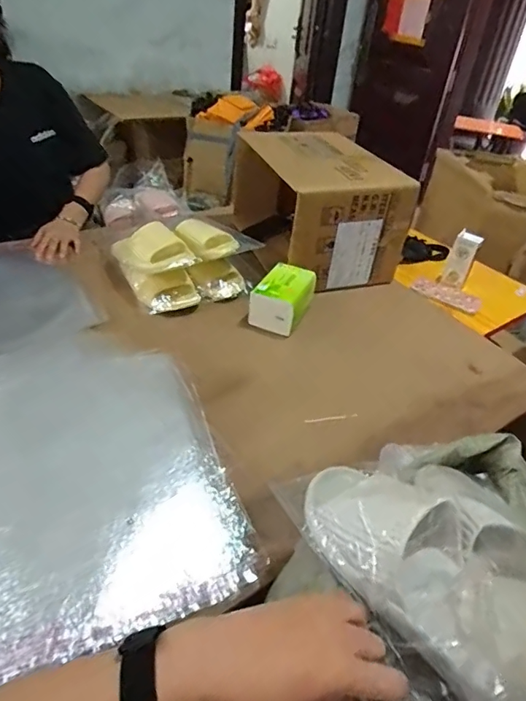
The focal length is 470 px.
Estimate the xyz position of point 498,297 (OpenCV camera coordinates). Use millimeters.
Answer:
(568, -127, 1098)

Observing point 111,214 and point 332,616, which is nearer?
point 332,616

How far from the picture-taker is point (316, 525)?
44.3 centimetres

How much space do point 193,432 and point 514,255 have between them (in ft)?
5.18

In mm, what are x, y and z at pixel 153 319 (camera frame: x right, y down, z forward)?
(-206, -59, 886)

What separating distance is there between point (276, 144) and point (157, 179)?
1.704 ft

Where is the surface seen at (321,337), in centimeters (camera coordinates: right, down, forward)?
(12.7, -3.0, 100.6)

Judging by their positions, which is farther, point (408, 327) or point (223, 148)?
point (223, 148)

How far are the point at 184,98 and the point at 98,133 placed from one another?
1.491 feet

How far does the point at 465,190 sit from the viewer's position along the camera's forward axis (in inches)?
67.86

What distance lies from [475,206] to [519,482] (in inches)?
56.96

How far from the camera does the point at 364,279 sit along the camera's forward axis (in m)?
1.02

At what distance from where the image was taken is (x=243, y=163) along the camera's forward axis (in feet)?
3.74

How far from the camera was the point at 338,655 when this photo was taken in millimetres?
312

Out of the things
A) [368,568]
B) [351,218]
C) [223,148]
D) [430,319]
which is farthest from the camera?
[223,148]

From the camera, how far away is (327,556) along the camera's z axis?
1.377ft

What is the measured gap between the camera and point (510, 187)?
1.98 meters

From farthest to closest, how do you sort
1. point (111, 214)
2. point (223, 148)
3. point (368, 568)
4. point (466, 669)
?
1. point (223, 148)
2. point (111, 214)
3. point (368, 568)
4. point (466, 669)

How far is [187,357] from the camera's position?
931 mm

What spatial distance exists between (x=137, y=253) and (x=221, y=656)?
2.308 feet

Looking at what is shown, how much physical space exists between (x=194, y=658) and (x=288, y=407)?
0.75m

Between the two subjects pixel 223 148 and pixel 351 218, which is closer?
pixel 351 218

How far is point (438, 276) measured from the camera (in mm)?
1135
